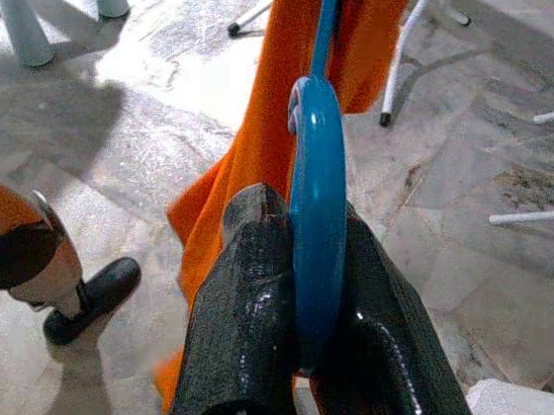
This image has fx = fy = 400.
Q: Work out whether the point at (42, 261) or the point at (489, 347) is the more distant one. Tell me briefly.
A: I'd go with the point at (489, 347).
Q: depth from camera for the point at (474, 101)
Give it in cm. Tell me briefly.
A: 112.7 cm, roughly.
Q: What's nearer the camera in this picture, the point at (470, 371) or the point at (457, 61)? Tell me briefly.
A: It's the point at (470, 371).
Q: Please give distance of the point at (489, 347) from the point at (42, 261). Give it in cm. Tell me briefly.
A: Straight line: 82.3 cm.
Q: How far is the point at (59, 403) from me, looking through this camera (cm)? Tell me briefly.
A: Roughly 66.2 cm.
